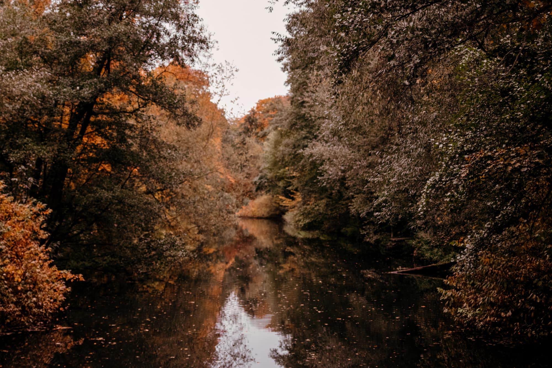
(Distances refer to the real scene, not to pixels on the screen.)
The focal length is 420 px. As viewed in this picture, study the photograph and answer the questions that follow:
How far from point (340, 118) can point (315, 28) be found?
2.50 m

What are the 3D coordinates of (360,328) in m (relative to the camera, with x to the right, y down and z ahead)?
(1.95, 3.31, 9.72)

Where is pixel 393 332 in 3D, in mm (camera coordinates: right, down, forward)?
(2598, 3270, 9320)

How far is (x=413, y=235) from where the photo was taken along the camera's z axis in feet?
68.8

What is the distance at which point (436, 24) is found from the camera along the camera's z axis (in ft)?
18.8

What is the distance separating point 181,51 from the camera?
46.7 feet

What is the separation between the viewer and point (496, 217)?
6.55m

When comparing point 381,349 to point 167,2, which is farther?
point 167,2

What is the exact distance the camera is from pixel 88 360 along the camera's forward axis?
7.61 metres

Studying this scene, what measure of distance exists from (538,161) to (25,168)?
413 inches

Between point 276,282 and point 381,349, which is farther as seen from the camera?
point 276,282

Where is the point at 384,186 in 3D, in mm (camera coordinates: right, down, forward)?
(3018, 62, 11789)

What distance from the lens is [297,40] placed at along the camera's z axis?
41.0 feet

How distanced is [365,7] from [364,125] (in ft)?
35.2

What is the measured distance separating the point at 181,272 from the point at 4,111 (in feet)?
32.2

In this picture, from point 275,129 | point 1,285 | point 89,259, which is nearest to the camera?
point 1,285

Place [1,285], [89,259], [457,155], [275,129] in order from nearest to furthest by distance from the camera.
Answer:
[457,155] → [1,285] → [89,259] → [275,129]

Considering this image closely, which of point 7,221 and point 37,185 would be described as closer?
point 7,221

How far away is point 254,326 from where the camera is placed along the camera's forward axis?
10180 millimetres

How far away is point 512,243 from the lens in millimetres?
6652

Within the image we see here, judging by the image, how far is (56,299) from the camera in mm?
10609

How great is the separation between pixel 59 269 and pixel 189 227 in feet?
26.0

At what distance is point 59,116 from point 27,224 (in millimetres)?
5480
